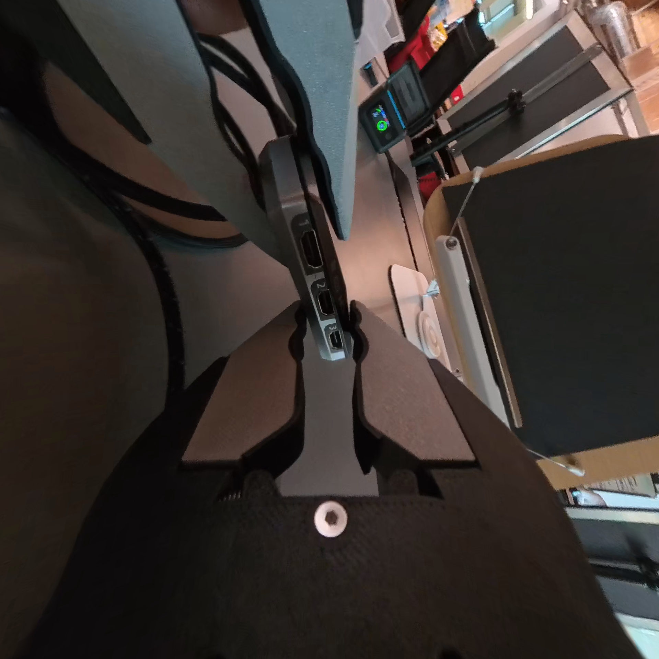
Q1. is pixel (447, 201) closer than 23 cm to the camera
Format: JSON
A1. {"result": false}

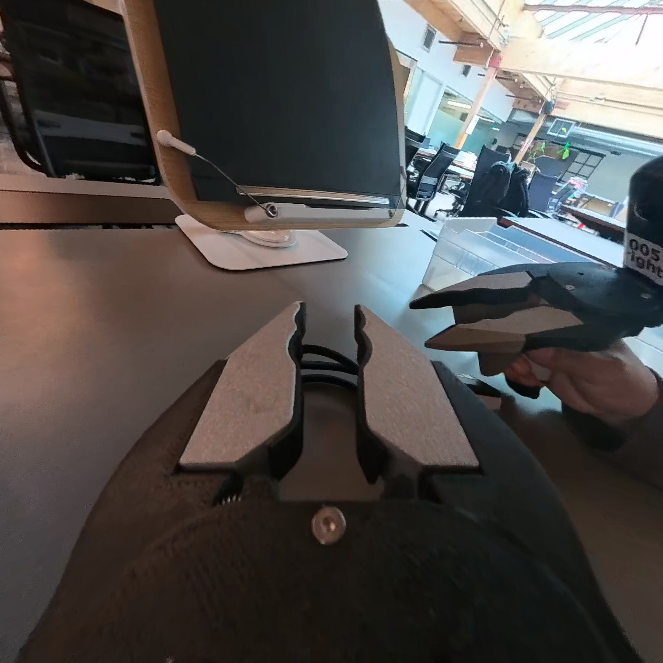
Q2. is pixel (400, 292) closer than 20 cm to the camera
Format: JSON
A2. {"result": false}

